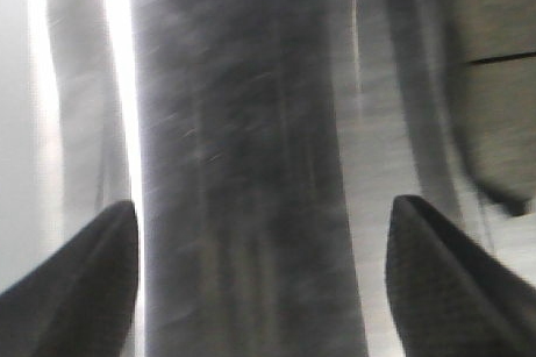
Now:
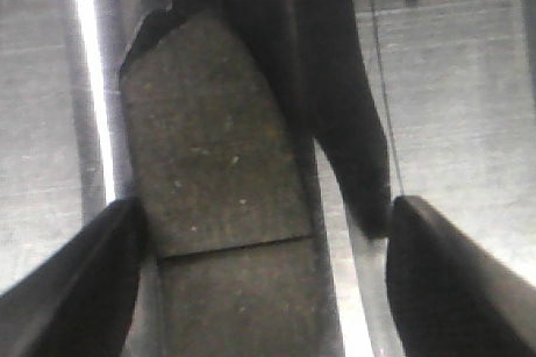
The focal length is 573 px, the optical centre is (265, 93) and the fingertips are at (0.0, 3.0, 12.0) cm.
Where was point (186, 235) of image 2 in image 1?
[482, 48]
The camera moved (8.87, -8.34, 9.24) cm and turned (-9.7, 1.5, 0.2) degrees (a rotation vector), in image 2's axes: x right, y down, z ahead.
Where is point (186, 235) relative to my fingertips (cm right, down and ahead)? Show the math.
Same point in image 1: (482, 48)
Lens distortion: small
Without the rotation = (482, 48) rotated by (9.7, -1.5, -0.2) degrees = (470, -52)
Parallax in y = -52 - 235 = -287 px
Pixels from centre = -52 - 93 = -145 px
Depth = (focal length * move down - pixels from centre * move ahead) / parallax = (573 * (-8.34) - (-145) * 9.24) / (-287) = (-4778.82 - (-1339.8)) / (-287) = -3439.02 / (-287) = 12.0 cm
Right of the camera = (x - centre x) * depth / focal length = (186 - 265) * 12.0 / 573 = -1.7 cm
Down from the camera = (y - centre y) * depth / focal length = (235 - 93) * 12.0 / 573 = 3.0 cm
Offset = (right, down, depth) - fingertips = (-1.7, 3.0, 12.0) - (0.0, 3.0, 12.0) = (-1.7, 0.0, 0.0) cm
Between the fingers? yes
